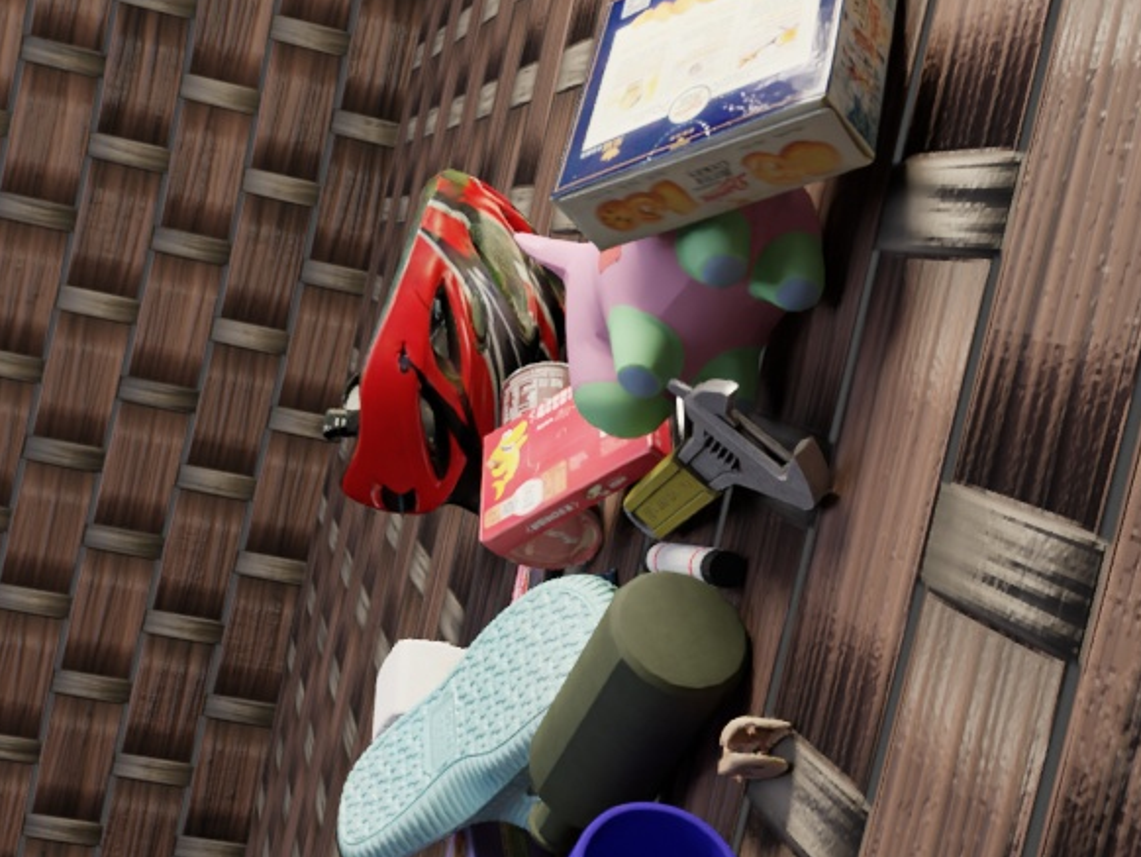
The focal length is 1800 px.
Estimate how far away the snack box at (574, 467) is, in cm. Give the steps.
Edges: (486, 449), (672, 449)
Actual size ~ 11.2 cm
Size in pixels = 672 - 486 = 186 px
Distance = focal length * actual size / size in pixels = 1800 * 11.2 / 186 = 108.4 cm
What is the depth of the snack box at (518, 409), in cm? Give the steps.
Edges: (545, 361), (560, 569)
Actual size ~ 13.6 cm
Size in pixels = sqrt((560 - 545)**2 + (569 - 361)**2) = 209 px
Distance = focal length * actual size / size in pixels = 1800 * 13.6 / 209 = 117.1 cm
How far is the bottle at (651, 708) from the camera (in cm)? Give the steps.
Edges: (710, 584), (557, 847)
Actual size ~ 15.3 cm
Size in pixels = sqrt((710 - 557)**2 + (847 - 584)**2) = 304 px
Distance = focal length * actual size / size in pixels = 1800 * 15.3 / 304 = 90.6 cm
